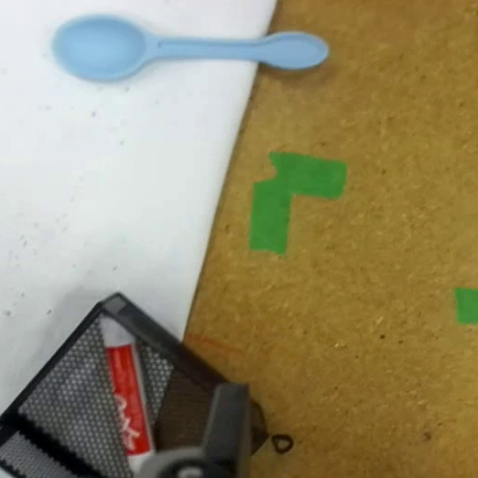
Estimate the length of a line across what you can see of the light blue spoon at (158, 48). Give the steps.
True span ≈ 14.6 cm
Opposite edges: (53, 48), (328, 48)
Apparent span = 328 − 53 = 275 px
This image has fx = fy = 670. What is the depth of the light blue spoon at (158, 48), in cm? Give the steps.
Distance = focal length × true span ÷ apparent span = 670 × 14.6 ÷ 275 = 35.6 cm
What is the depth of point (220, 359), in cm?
40.0
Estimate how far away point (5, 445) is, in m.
0.386
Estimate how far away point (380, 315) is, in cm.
40.8
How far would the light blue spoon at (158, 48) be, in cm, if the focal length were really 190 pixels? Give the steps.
Distance = focal length × true span ÷ apparent span = 190 × 14.6 ÷ 275 = 10.1 cm
